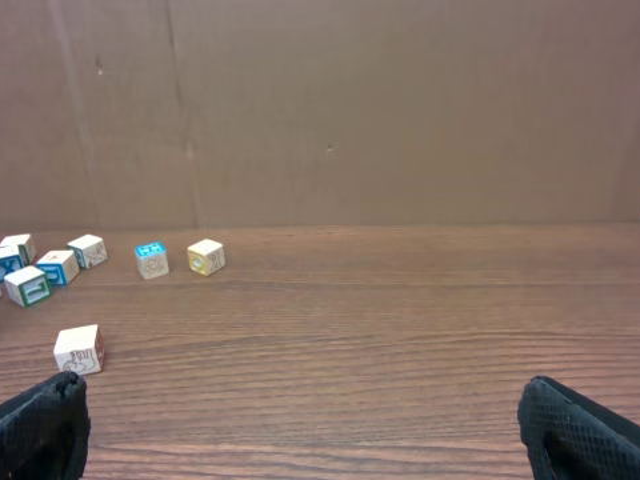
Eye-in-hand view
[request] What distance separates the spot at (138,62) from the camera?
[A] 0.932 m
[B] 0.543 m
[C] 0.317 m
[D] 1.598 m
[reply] B
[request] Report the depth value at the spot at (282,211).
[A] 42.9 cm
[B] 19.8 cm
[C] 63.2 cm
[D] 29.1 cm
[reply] C
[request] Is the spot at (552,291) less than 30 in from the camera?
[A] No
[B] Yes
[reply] B
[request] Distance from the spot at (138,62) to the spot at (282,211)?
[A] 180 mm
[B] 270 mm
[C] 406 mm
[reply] B
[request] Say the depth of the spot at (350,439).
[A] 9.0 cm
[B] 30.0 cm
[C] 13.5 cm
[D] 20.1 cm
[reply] B
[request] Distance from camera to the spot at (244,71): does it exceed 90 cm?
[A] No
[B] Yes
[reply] A
